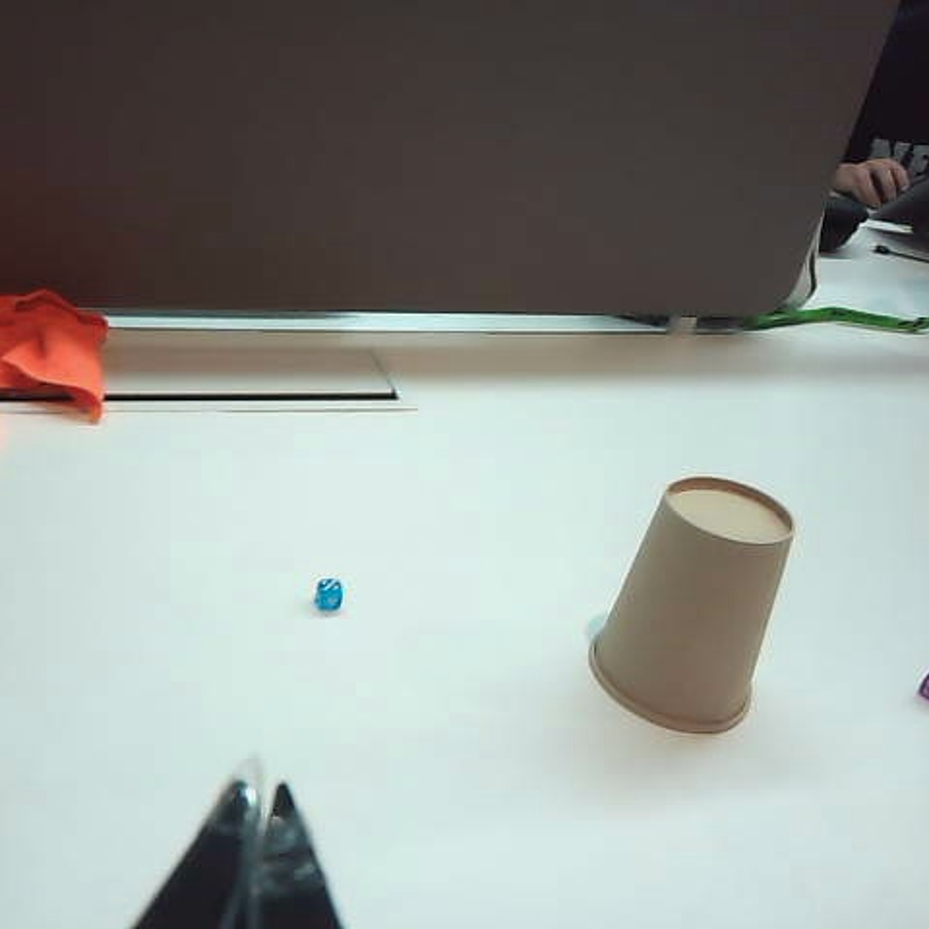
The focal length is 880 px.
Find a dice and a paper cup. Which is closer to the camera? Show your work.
Dice: at (329, 595), depth ≈ 43.4 cm
Paper cup: at (697, 602), depth ≈ 36.7 cm
Comparison: 36.7 < 43.4
Closer: paper cup
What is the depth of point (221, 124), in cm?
64.6
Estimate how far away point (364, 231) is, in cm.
71.1
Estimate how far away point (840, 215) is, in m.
1.136
